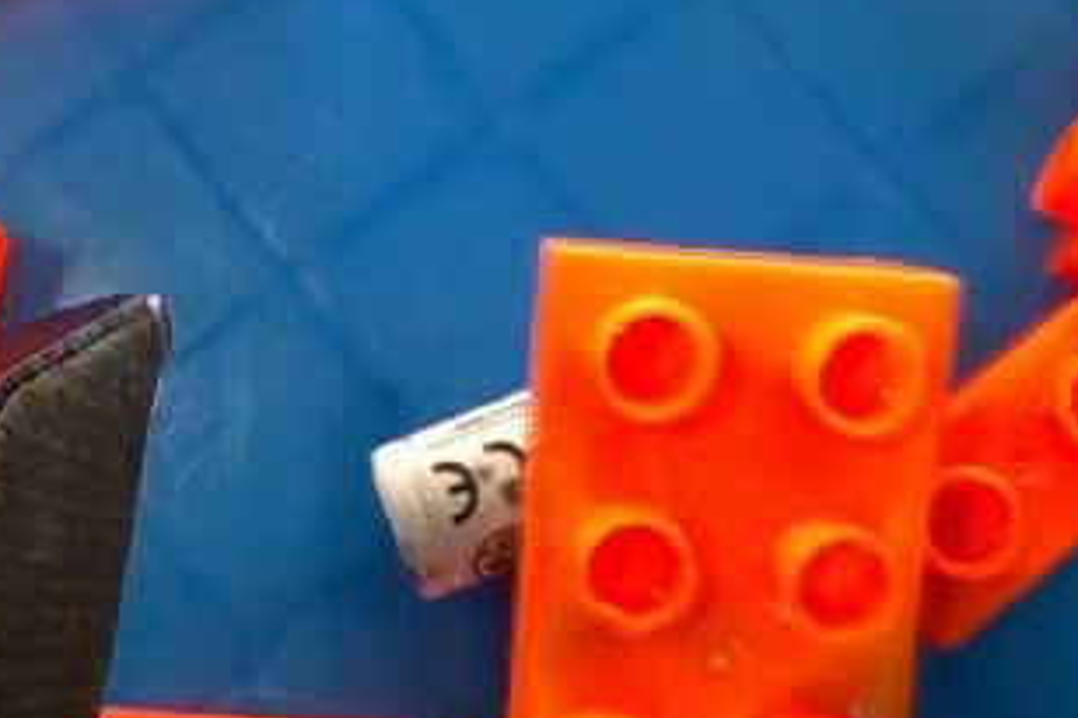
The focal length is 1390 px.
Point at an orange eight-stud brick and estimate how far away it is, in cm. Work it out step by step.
Location: (722, 628)
Opposite edges: (511, 633), (915, 664)
Apparent span = √((915 - 511)² + (664 - 633)²) = 405 px
Actual span ≈ 2.9 cm
Distance from the camera = focal length × actual span / apparent span = 1390 × 2.9 / 405 = 10.0 cm
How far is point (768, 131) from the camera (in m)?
0.13
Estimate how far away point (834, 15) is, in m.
0.14
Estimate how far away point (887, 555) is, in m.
0.10
